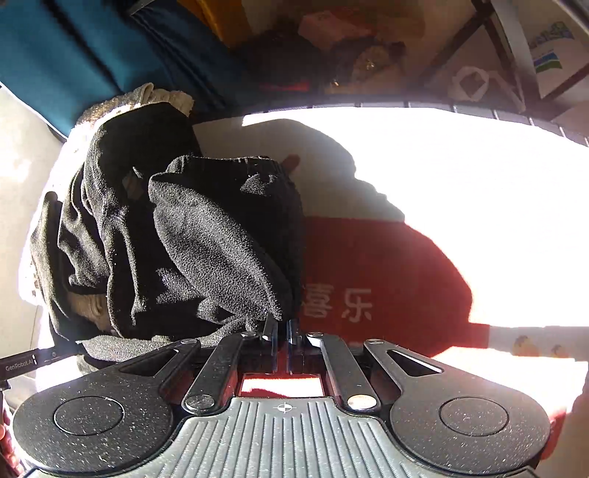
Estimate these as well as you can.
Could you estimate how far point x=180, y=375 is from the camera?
~70 mm

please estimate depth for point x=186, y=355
~79 mm

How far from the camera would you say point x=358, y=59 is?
~425 mm

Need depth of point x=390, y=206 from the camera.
~204 mm

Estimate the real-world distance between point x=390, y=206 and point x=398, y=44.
~512 mm

